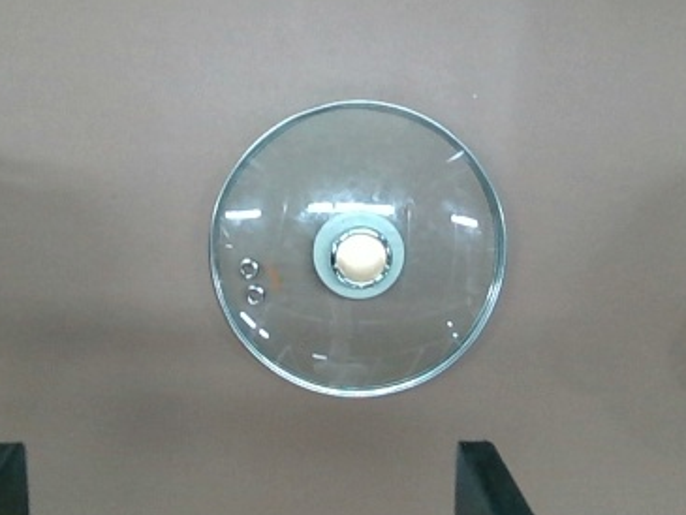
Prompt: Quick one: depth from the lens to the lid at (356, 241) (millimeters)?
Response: 572 mm

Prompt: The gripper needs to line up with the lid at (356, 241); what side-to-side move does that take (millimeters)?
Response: right: 62 mm

